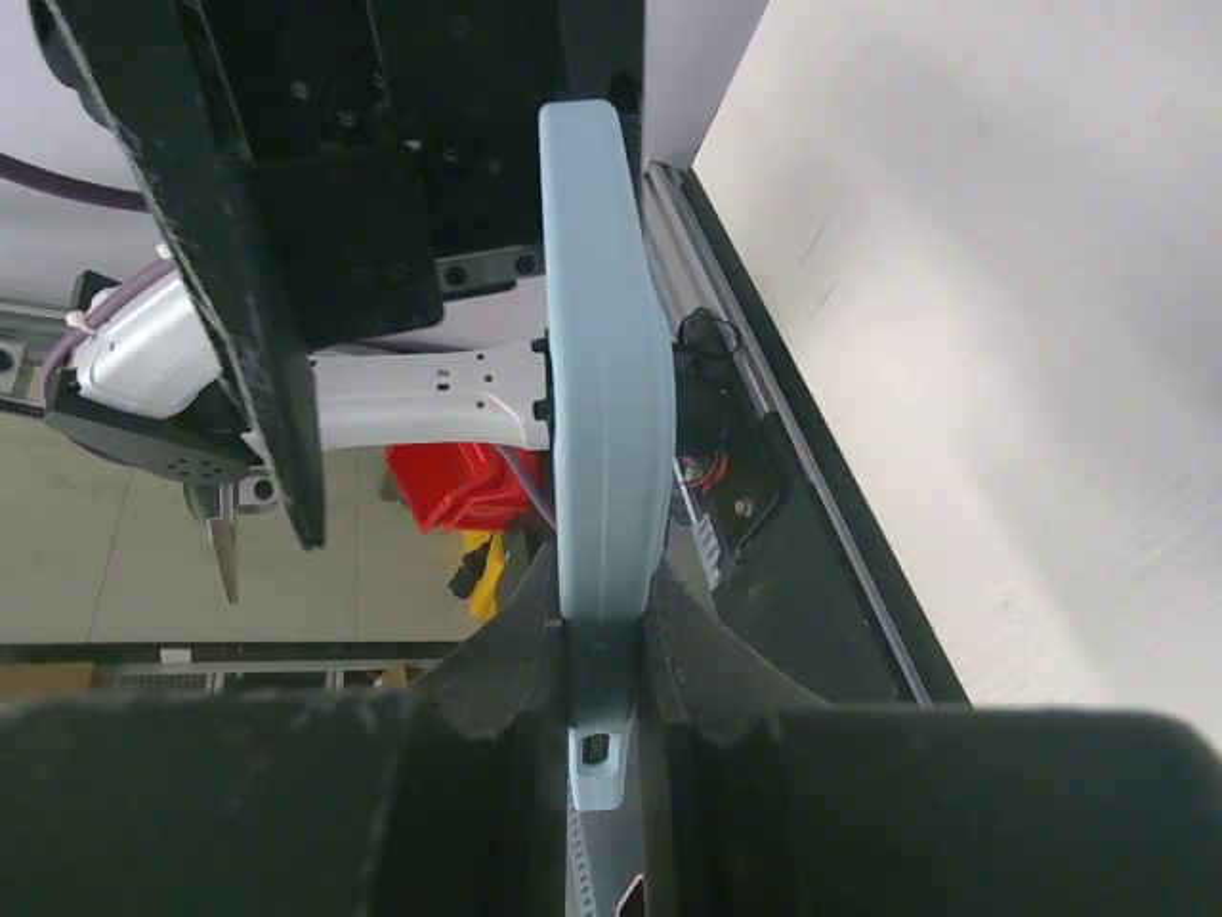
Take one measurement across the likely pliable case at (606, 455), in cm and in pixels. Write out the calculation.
Actual size ≈ 1.3 cm
Endpoints: (552, 458), (674, 452)
Apparent size = √((674 − 552)² + (458 − 452)²) = 122 px
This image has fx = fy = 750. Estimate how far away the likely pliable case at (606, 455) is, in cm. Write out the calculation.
Distance = focal length × actual size ÷ apparent size = 750 × 1.3 ÷ 122 = 8.0 cm
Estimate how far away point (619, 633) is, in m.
0.10
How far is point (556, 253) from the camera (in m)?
0.09
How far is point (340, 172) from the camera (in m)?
0.16
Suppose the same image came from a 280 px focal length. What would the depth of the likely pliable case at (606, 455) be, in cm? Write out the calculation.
Distance = focal length × actual size ÷ apparent size = 280 × 1.3 ÷ 122 = 3.0 cm
